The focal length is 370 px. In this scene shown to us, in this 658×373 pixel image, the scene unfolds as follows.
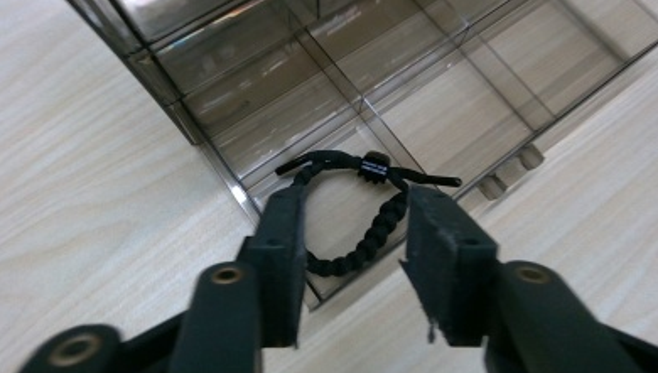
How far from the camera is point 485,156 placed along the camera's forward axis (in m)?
0.194

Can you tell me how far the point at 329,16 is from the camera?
21.6cm

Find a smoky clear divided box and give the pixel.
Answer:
(442, 113)

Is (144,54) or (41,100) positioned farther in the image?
(41,100)

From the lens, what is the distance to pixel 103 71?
8.06 inches

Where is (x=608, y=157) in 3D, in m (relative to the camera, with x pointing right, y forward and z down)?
(0.149, 0.195, -0.015)

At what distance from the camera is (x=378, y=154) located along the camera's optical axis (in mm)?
189

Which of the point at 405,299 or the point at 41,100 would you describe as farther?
the point at 41,100

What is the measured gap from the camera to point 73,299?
0.557ft

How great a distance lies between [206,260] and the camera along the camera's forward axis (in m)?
0.177

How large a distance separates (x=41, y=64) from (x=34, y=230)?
9.6cm

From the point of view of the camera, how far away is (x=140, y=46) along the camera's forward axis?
0.127m

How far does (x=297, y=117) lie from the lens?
0.651ft

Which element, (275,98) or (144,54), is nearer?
(144,54)

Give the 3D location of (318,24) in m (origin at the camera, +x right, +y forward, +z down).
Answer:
(-0.006, 0.214, -0.095)

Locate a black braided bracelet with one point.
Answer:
(372, 235)

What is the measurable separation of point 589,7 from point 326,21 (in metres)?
0.161

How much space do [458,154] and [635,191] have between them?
9.3 centimetres

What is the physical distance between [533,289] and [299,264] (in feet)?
0.151
